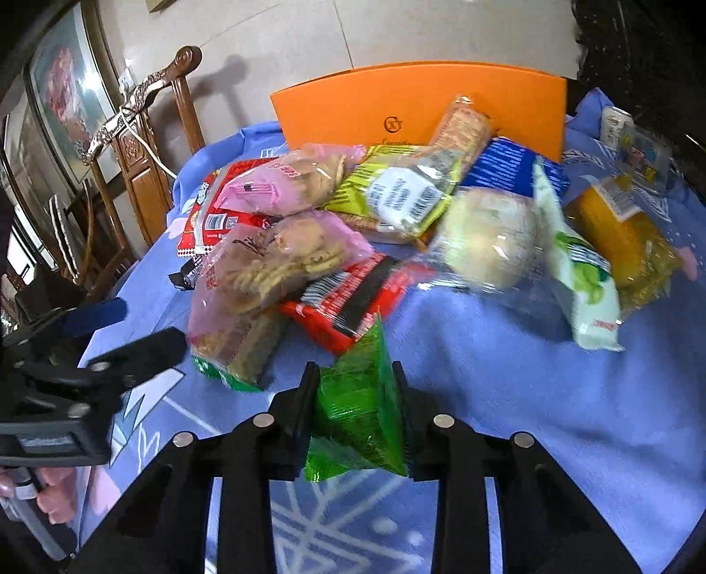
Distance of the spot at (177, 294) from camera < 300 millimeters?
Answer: yes
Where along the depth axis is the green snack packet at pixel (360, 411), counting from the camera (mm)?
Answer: Roughly 85 millimeters from the viewpoint.
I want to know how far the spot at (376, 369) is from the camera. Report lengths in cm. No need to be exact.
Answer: Maybe 10 centimeters.
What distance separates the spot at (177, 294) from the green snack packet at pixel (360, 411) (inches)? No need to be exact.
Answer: It's about 9 inches.
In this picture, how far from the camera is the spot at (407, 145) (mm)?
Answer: About 177 millimeters from the camera.
